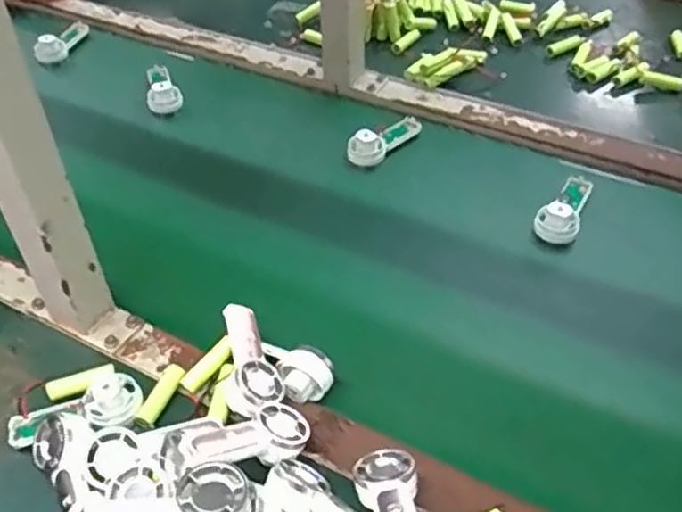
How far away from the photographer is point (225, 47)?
0.933 metres

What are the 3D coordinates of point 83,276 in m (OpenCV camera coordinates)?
(-0.204, 0.017, 0.552)

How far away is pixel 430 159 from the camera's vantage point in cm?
74.8

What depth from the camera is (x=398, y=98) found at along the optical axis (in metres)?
0.833

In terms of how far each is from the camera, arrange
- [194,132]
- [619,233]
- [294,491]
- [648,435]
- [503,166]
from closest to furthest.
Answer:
[294,491] < [648,435] < [619,233] < [503,166] < [194,132]

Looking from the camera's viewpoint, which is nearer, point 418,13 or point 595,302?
point 595,302

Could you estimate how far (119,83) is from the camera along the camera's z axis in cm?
87.0

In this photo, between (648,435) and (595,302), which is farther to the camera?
(595,302)

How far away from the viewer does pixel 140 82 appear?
2.857ft

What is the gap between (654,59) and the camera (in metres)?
0.903

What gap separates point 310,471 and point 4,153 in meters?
0.292

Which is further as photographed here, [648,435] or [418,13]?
[418,13]

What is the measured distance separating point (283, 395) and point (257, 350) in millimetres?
47

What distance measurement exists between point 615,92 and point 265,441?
1.987ft

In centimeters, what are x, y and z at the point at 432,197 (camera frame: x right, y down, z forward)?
(9.3, -5.9, 70.5)

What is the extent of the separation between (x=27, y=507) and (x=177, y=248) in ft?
0.841

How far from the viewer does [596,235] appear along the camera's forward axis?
0.652m

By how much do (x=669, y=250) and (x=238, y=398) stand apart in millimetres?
415

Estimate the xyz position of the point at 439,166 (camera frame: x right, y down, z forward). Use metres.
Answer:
(0.104, -0.095, 0.737)

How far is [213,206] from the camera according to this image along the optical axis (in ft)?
2.237

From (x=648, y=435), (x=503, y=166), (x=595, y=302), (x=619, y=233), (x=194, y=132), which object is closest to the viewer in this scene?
(x=648, y=435)

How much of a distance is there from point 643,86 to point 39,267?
0.691 meters

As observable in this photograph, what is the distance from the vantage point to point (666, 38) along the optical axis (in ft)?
2.995
